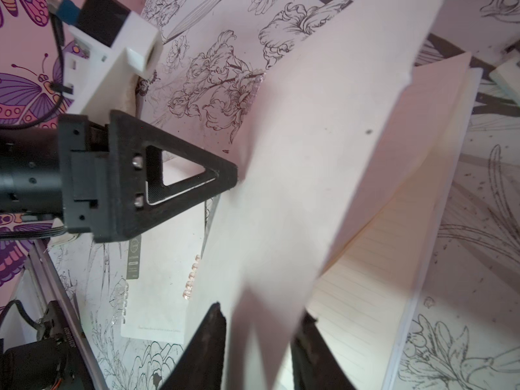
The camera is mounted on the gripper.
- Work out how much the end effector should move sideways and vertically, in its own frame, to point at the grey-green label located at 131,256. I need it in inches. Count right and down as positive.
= (-7.2, 5.3)
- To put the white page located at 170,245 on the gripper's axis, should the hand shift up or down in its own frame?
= down
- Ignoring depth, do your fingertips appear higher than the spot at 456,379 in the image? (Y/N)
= Y.
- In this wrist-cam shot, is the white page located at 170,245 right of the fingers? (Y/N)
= N.
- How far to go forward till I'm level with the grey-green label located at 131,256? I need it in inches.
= 7.2
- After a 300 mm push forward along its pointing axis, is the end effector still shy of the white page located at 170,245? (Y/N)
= N.
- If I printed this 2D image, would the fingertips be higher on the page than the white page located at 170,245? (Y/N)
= N.
